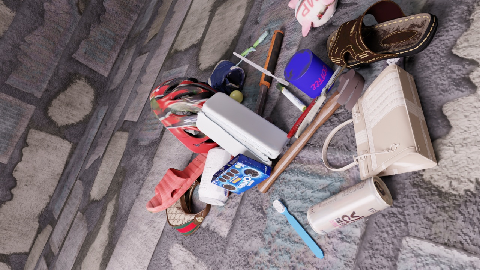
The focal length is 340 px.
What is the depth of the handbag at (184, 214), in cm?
97.0
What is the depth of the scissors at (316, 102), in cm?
71.7
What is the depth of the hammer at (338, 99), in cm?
72.1
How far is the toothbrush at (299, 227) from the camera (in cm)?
66.9
